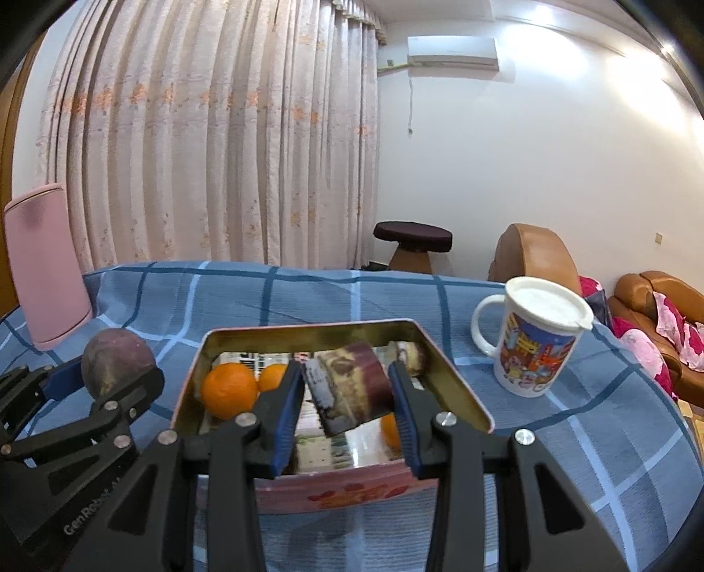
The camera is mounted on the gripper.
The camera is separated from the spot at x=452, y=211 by 2.20 m.
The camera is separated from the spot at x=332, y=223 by 2.06 m.
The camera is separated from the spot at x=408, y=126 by 2.06 m.
